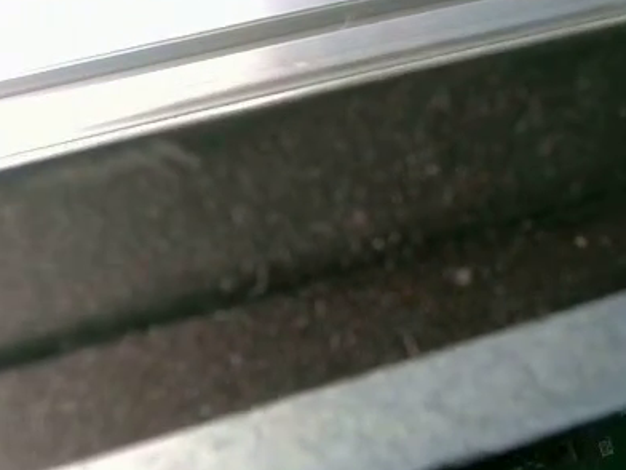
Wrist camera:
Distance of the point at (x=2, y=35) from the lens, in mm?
~213 millimeters
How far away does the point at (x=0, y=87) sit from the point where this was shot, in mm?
~211 millimeters
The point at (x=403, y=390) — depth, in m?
~0.029 meters
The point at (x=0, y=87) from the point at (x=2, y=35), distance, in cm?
~1.7 centimeters
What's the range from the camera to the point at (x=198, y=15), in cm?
~21.4 centimeters
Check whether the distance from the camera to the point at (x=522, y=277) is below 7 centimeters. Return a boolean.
true
